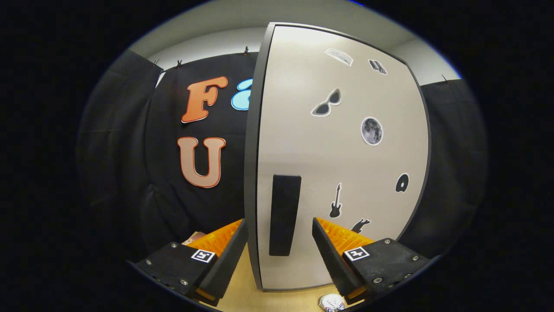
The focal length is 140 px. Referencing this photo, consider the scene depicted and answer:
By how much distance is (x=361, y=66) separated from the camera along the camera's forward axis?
15.3cm

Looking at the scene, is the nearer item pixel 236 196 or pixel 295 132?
pixel 295 132

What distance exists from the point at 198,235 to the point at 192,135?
53.9 cm

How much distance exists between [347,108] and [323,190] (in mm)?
138

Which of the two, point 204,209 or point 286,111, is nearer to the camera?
point 286,111

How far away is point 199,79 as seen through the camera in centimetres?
57.6

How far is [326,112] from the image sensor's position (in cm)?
17.1

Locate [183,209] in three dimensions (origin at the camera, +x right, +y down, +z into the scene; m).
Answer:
(-0.521, 0.294, 0.597)

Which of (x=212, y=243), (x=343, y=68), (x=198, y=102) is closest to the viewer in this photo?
(x=212, y=243)

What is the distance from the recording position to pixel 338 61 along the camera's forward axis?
15.5cm

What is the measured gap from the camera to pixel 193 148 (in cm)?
59.0

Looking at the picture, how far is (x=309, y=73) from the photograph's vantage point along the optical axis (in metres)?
0.161

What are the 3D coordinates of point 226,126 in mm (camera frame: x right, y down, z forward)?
(-249, -184, 603)

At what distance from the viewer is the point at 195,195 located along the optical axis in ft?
1.980

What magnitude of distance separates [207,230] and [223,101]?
775 mm

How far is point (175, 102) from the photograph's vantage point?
1.855 feet

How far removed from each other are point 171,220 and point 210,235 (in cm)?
81.3
